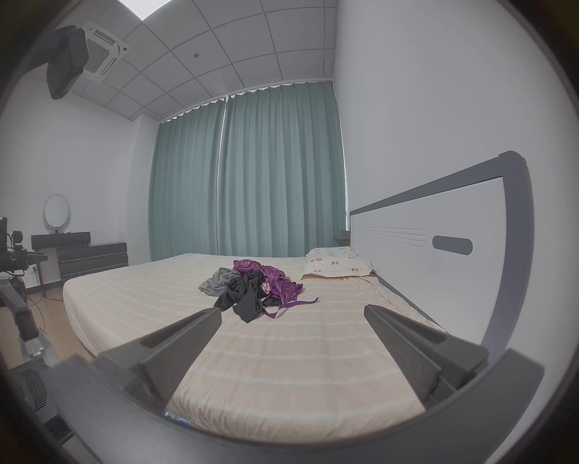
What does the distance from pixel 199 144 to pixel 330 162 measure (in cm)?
201.3

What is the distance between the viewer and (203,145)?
205.2 centimetres

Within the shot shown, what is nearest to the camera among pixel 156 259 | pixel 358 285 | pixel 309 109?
pixel 358 285

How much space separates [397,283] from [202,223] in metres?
2.31

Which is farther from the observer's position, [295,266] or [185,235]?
[185,235]

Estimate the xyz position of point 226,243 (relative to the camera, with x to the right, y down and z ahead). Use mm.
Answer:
(-856, 153, 2043)

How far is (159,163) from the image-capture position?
2.20 meters

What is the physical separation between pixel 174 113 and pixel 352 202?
3.51m

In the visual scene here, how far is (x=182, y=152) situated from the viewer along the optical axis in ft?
6.95

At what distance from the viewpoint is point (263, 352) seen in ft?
1.11

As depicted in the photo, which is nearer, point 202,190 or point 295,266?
point 295,266

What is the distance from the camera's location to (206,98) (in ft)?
6.41

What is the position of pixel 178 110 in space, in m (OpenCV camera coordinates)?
(-2.065, -2.274, 2.049)

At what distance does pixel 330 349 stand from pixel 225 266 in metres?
1.10

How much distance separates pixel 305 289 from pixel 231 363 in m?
0.52

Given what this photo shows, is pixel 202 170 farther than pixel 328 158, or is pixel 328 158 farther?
pixel 202 170

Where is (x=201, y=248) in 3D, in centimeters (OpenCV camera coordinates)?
(-127.5, 23.5, 210.1)

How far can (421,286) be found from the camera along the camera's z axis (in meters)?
0.42

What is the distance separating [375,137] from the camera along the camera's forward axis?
792 mm

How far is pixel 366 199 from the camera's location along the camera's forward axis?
1057mm

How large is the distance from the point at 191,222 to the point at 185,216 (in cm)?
16.4

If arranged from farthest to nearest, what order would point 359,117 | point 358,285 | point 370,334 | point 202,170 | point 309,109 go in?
point 202,170 → point 309,109 → point 359,117 → point 358,285 → point 370,334

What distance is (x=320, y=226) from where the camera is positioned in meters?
1.92
